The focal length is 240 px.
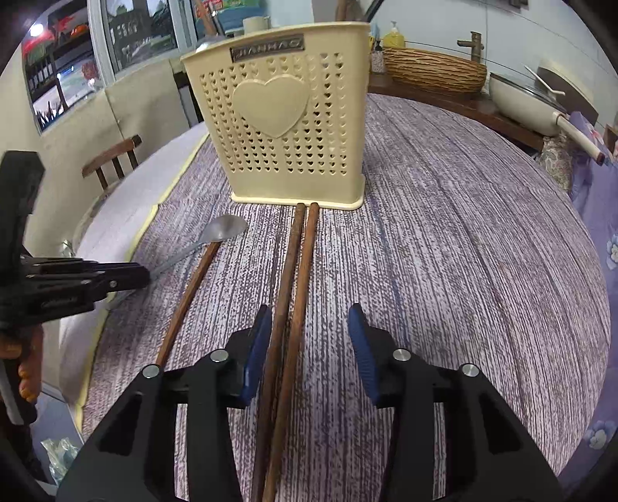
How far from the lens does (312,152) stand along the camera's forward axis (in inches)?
6.84

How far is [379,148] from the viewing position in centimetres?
28.3

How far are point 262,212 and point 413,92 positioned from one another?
0.63 m

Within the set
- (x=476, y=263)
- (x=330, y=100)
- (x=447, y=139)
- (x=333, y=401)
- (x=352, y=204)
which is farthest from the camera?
(x=447, y=139)

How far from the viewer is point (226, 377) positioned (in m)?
0.07

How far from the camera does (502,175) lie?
233 mm

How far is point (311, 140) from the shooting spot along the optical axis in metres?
0.17

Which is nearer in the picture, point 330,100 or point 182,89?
point 330,100

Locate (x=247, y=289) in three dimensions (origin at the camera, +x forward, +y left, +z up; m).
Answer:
(0.164, 0.044, -0.028)

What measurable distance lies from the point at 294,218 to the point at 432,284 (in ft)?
0.41

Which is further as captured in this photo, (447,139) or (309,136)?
(447,139)

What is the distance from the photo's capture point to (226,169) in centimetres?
20.5

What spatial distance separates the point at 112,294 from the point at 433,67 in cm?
84.0

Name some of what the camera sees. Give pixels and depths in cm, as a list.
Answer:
- small metallic nameplate [267,47]: 11.0 cm
- cream perforated utensil holder [328,128]: 15.3 cm

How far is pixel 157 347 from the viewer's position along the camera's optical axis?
0.445ft

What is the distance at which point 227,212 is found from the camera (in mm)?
221

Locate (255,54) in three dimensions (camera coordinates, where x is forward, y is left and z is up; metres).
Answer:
(0.115, 0.036, 0.129)

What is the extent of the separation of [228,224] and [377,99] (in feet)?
1.54
